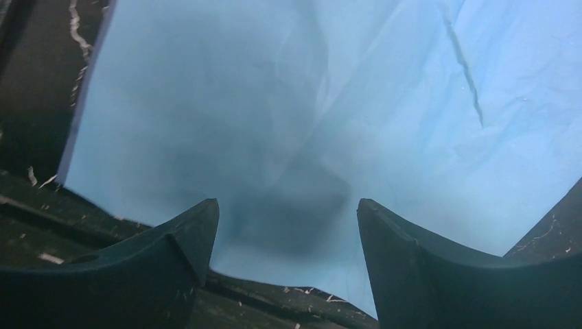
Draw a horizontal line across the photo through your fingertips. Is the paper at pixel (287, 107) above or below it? In the photo, the paper at pixel (287, 107) is above the fingertips.
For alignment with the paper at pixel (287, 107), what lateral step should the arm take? 0.6cm to the right, more or less.
